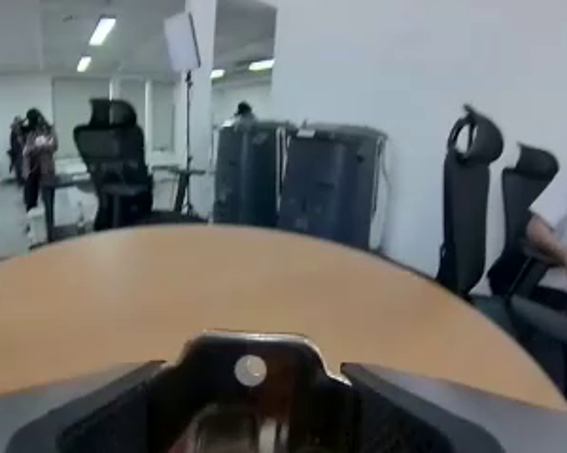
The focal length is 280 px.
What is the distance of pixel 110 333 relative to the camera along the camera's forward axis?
1.139 feet

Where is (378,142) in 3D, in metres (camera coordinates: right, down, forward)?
(0.629, -0.543, 1.807)

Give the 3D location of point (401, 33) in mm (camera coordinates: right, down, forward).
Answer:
(953, -1495, 1932)

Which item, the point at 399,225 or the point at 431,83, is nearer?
the point at 431,83

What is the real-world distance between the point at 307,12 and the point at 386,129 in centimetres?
150.7

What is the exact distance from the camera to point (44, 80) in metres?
4.831

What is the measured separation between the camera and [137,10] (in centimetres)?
303.8

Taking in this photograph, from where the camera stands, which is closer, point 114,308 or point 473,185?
point 114,308

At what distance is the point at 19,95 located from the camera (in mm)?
4585

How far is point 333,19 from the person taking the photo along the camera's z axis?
7.595 ft

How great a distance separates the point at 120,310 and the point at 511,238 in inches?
69.10

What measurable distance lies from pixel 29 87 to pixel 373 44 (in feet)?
23.547

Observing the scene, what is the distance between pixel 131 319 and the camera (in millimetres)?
385

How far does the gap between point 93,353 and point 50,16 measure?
15.169ft

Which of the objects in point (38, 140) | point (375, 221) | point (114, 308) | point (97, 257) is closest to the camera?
point (114, 308)

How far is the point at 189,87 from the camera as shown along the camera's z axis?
2.047 meters

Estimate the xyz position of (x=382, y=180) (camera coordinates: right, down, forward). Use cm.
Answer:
(71.4, -32.7, 201.2)

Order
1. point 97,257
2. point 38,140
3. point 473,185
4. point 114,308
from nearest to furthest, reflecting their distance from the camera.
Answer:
point 114,308 → point 97,257 → point 473,185 → point 38,140

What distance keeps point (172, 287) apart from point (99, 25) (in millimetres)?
4138

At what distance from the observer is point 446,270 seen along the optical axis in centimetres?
88.1

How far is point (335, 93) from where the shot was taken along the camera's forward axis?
248.2 centimetres

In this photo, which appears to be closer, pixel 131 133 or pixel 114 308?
pixel 114 308

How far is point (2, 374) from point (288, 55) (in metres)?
3.279
